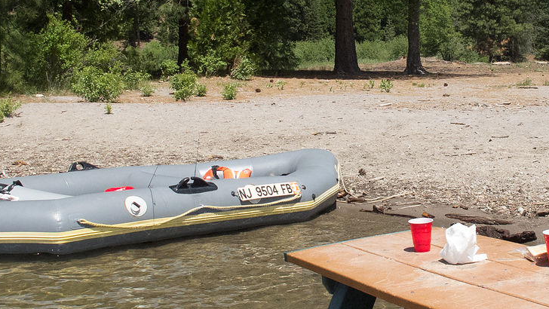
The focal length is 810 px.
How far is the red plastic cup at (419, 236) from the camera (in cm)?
400.0
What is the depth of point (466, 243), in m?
3.691
